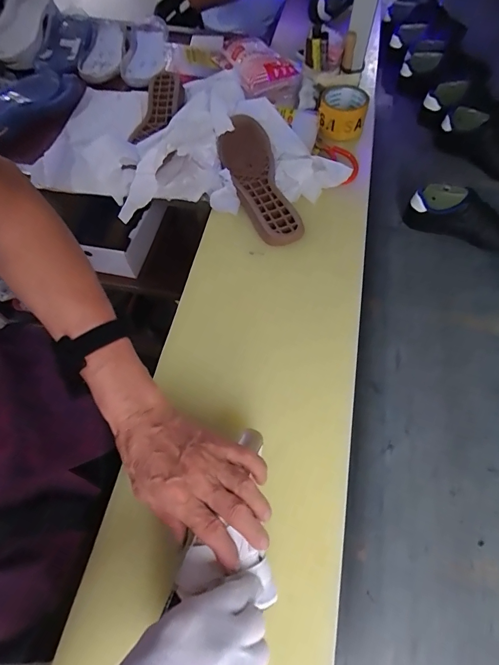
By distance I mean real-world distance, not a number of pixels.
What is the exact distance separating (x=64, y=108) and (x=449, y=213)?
2.504 feet

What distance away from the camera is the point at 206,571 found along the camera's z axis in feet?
1.112

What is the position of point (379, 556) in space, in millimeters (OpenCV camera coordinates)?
(158, 271, 454)

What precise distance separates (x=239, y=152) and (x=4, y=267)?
0.487m

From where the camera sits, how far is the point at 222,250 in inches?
23.87

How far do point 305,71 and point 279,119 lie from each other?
0.143m

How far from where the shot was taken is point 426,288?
65.0 cm

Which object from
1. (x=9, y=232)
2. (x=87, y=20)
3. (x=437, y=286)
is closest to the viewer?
(x=9, y=232)

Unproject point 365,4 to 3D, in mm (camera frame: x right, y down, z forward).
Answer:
(207, -584, 668)

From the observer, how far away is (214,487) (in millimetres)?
346

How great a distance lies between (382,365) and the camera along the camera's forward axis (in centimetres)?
56.8

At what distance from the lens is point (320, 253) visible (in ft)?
1.998

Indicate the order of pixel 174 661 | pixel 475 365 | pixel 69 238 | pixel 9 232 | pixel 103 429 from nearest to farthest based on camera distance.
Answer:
pixel 174 661 < pixel 9 232 < pixel 69 238 < pixel 103 429 < pixel 475 365

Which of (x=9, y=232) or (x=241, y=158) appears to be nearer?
(x=9, y=232)

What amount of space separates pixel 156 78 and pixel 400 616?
38.12 inches

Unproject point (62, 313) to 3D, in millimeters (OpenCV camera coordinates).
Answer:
(-174, -18, 348)

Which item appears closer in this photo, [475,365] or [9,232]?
[9,232]

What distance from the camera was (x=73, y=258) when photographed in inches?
14.25

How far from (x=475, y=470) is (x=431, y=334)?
0.206 m

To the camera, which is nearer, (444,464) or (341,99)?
(444,464)

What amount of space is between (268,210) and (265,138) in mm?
161

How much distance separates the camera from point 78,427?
458 millimetres

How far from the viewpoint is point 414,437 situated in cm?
51.7
